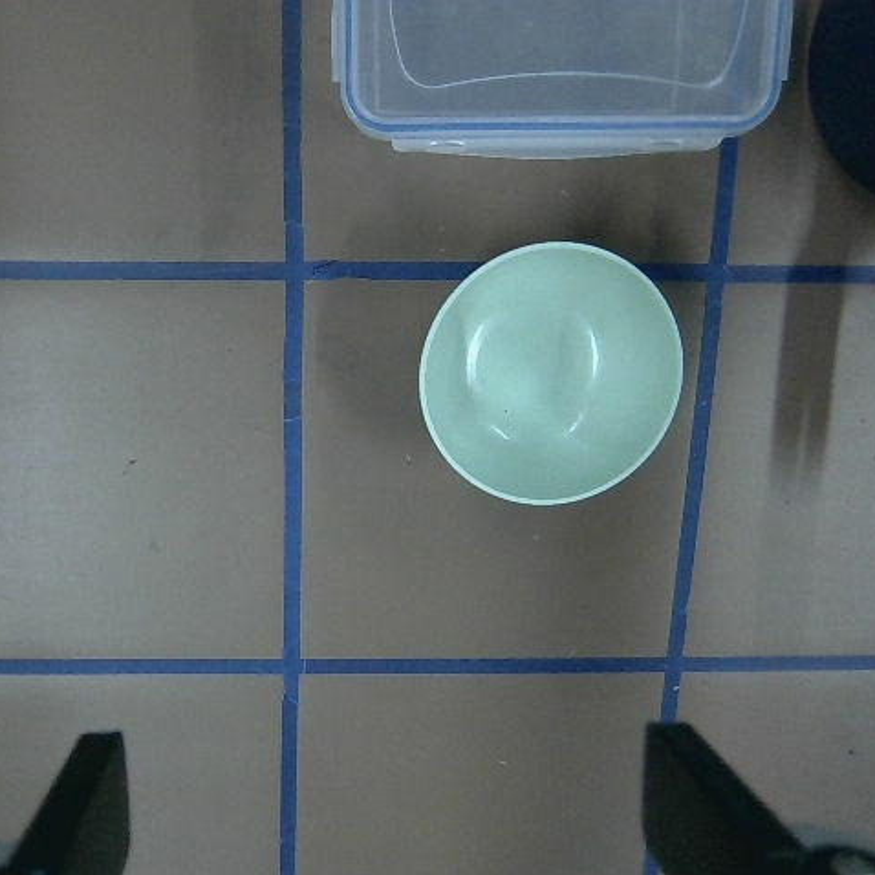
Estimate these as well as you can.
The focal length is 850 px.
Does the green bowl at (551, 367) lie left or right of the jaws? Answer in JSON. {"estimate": "right"}
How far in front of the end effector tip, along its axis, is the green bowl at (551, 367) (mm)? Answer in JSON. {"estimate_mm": 330}
